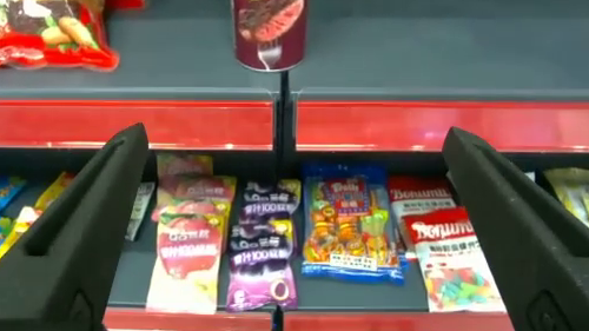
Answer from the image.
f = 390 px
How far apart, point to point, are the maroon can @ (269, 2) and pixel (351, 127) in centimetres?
11.5
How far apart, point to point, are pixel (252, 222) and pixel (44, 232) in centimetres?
61.8
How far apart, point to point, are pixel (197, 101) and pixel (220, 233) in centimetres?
38.5
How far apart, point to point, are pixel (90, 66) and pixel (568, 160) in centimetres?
88.4
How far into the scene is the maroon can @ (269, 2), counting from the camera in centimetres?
29.0
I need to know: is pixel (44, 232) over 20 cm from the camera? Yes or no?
no
